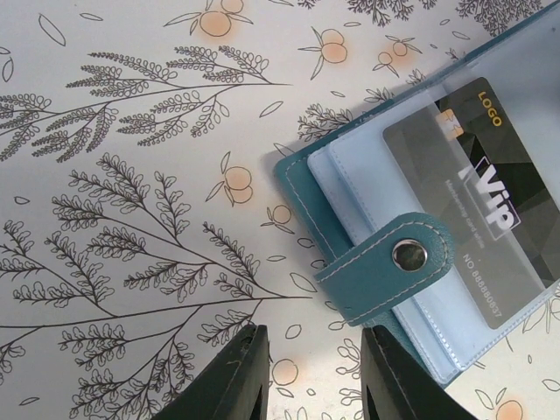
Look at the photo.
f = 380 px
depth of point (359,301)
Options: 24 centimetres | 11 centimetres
11 centimetres
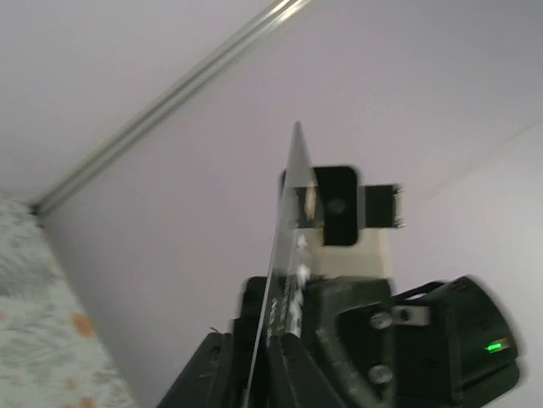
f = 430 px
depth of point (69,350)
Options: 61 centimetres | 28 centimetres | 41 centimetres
61 centimetres
